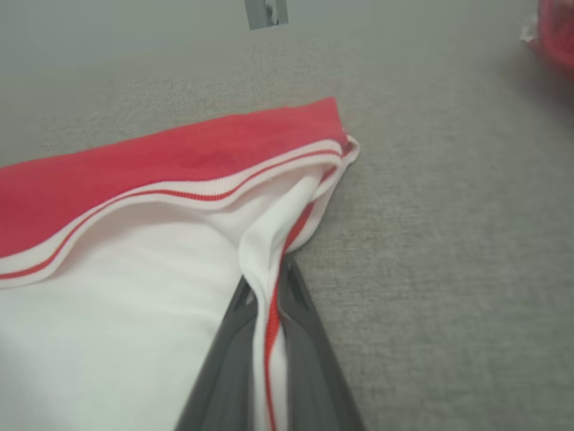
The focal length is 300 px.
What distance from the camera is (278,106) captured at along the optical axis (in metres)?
0.160

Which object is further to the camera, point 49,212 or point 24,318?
point 49,212

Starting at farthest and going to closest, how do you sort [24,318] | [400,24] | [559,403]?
[400,24]
[24,318]
[559,403]

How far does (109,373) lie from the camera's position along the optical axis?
7.9 cm

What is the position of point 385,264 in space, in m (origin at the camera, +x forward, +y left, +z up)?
(0.093, -0.030, -0.015)

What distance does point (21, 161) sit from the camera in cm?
16.2

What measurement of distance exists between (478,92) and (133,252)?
0.553ft

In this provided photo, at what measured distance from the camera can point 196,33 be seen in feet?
1.837

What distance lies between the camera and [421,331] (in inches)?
3.16

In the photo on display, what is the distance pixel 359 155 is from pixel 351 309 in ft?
0.221

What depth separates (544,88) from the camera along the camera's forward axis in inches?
5.68

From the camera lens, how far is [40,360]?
0.083 meters

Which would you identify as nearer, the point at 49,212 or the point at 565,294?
the point at 565,294

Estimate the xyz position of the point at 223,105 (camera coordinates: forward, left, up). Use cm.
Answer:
(17.0, 3.6, 6.2)

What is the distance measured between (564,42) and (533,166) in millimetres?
59

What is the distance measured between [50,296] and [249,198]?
8.0 cm

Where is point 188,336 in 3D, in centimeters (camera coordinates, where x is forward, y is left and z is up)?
(8.1, 2.9, -3.5)

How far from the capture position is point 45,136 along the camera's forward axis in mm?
179

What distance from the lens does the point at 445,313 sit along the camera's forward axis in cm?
8.3

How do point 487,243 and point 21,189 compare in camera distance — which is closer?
point 487,243

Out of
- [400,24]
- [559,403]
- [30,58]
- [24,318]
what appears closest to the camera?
[559,403]

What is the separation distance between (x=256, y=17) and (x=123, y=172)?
0.543m

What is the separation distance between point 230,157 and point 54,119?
0.160 metres
